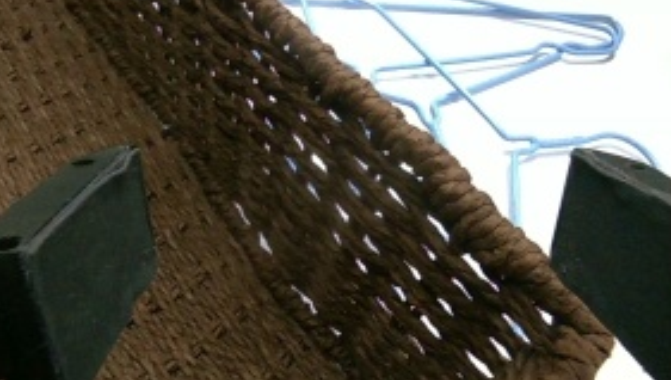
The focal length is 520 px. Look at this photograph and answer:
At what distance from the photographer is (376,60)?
34.2 centimetres

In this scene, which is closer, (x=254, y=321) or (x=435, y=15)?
(x=254, y=321)

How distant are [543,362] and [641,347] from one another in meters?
0.029

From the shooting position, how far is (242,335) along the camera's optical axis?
207mm

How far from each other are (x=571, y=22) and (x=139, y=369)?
0.403 meters

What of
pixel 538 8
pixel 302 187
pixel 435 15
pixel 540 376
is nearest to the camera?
pixel 540 376

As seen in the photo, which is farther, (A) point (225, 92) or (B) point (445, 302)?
(A) point (225, 92)

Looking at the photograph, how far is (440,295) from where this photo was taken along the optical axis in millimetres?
139

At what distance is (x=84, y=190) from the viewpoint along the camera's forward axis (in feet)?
0.257

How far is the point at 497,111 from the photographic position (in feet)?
1.104

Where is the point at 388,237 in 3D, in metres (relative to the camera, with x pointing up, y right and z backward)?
(-0.014, 0.015, -0.148)

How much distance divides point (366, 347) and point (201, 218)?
99mm

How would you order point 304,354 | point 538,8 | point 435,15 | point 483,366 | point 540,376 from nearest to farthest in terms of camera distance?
1. point 540,376
2. point 483,366
3. point 304,354
4. point 435,15
5. point 538,8

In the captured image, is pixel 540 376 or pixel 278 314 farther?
pixel 278 314

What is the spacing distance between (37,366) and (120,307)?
2.0cm

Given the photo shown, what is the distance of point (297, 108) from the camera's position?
160mm

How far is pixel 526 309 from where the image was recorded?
0.114 metres

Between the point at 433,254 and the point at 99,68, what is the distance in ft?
0.753

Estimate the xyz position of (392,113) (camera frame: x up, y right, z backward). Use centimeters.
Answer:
(1.9, 1.4, -13.1)

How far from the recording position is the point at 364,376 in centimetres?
19.9

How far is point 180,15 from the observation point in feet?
0.639

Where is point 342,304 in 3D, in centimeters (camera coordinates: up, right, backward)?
(-4.2, 0.3, -18.8)

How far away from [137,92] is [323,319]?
15.9 centimetres
